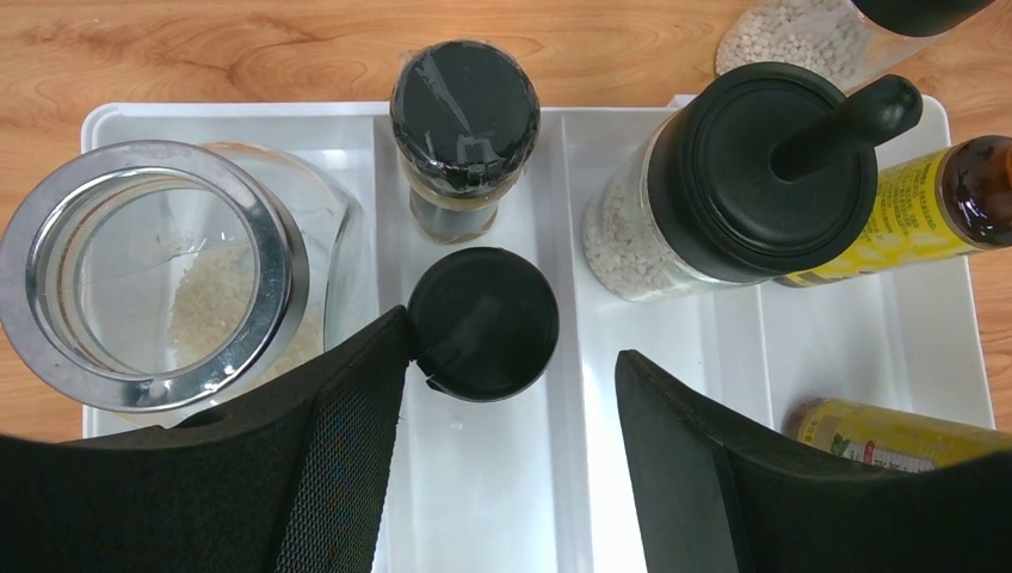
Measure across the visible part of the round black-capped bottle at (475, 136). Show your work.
True span: about 3.8 cm
Edge pixels: (401, 154), (538, 122)
Span in the image = sqrt((538 - 401)^2 + (154 - 122)^2) = 141 px
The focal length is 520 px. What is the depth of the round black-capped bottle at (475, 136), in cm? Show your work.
Distance from the camera = focal length * true span / span in the image = 520 * 3.8 / 141 = 14.0 cm
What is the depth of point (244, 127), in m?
0.206
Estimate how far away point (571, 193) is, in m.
0.249
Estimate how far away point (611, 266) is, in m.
0.225
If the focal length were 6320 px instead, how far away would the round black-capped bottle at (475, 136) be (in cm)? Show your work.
Distance from the camera = focal length * true span / span in the image = 6320 * 3.8 / 141 = 170.3 cm
